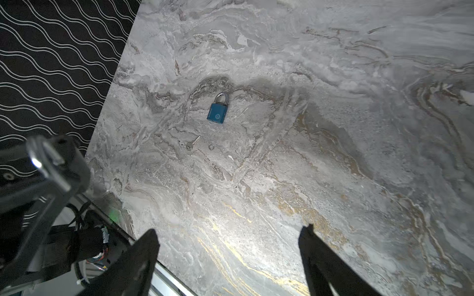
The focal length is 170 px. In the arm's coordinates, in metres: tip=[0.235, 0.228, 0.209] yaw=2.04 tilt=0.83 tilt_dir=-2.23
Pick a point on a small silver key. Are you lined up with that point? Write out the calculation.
Small silver key: pixel (190, 144)
Spot straight below the gripper: (280, 207)
Gap right in the picture ≈ -0.185 m
Gap up in the picture ≈ 0.121 m
Picture right, in the arm's axes = (cos(yaw), sin(yaw)) = (cos(2.04), sin(2.04)) = (-0.452, 0.892)
Picture up, in the arm's axes = (-sin(yaw), cos(yaw)) = (-0.892, -0.452)
Move = gap right × picture right + gap up × picture up = -0.185 × (-0.452, 0.892) + 0.121 × (-0.892, -0.452) = (-0.024, -0.220) m
Goal = tip + move = (0.235, 0.228) + (-0.024, -0.220) = (0.211, 0.008) m
Length of the move = √((-0.024)² + (-0.220)²) = 0.221 m
Lined up (within 0.02 m)? 0.221 ≥ 0.02, so no
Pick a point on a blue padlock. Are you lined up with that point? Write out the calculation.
Blue padlock: pixel (218, 110)
Spot straight below the gripper: (280, 207)
Gap right in the picture ≈ -0.107 m
Gap up in the picture ≈ 0.176 m
Picture right, in the arm's axes = (cos(yaw), sin(yaw)) = (cos(2.04), sin(2.04)) = (-0.452, 0.892)
Picture up, in the arm's axes = (-sin(yaw), cos(yaw)) = (-0.892, -0.452)
Move = gap right × picture right + gap up × picture up = -0.107 × (-0.452, 0.892) + 0.176 × (-0.892, -0.452) = (-0.109, -0.175) m
Goal = tip + move = (0.235, 0.228) + (-0.109, -0.175) = (0.126, 0.053) m
Length of the move = √((-0.109)² + (-0.175)²) = 0.206 m
Lined up (within 0.02 m)? 0.206 ≥ 0.02, so no
